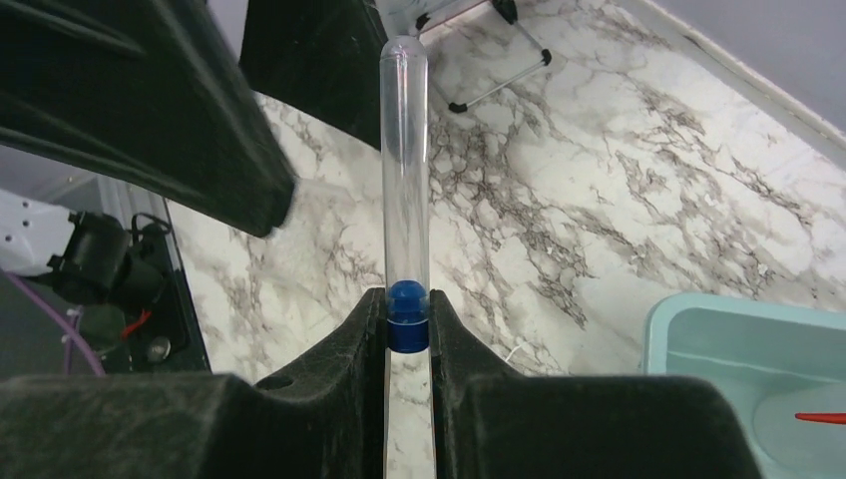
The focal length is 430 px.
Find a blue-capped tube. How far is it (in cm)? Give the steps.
Location: (403, 64)
Edges: (403, 36), (406, 352)
Span in pixels = √((406 - 403)² + (352 - 36)²) = 316 px
Actual span ≈ 8.4 cm
Depth = focal length · actual span / span in pixels = 430 · 8.4 / 316 = 11.4 cm
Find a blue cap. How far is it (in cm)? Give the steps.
Location: (406, 294)
Edges: (408, 280), (408, 352)
Span in pixels = 352 - 280 = 72 px
Actual span ≈ 2.0 cm
Depth = focal length · actual span / span in pixels = 430 · 2.0 / 72 = 11.9 cm
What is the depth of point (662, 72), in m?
0.550
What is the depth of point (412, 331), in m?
0.121
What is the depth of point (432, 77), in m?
0.621
